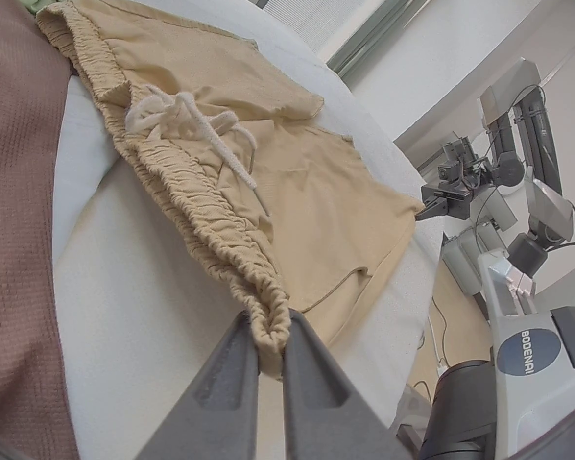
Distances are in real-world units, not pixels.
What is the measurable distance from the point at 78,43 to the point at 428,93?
2.221m

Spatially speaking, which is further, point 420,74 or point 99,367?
point 420,74

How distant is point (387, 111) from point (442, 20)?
88.4 cm

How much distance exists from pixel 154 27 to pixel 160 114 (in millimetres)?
228

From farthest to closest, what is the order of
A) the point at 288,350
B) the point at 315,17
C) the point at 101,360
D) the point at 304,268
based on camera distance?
the point at 315,17, the point at 304,268, the point at 101,360, the point at 288,350

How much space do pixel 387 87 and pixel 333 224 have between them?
2.086 metres

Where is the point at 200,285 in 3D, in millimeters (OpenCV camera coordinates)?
(-52, 35, 150)

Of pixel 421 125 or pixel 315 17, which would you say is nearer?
pixel 315 17

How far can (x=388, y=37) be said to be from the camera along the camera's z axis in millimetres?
1629

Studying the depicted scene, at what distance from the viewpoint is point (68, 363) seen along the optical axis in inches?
3.25

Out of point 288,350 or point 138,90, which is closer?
point 288,350

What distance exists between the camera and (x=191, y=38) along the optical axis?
274 millimetres

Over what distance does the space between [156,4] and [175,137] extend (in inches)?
15.32

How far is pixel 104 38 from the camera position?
138 mm

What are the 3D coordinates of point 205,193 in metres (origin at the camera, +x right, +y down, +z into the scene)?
(-0.037, -0.016, 0.109)

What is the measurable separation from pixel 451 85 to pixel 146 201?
224.1 centimetres

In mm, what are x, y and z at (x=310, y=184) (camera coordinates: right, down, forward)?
(27, -51, 286)

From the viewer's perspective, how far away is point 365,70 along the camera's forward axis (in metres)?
1.839

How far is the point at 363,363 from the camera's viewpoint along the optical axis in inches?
8.60

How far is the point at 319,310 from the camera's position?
0.192 metres

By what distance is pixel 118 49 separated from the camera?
0.141 m

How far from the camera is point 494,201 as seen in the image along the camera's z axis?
196.5 centimetres

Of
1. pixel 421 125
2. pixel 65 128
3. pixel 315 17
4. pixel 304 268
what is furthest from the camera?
pixel 421 125
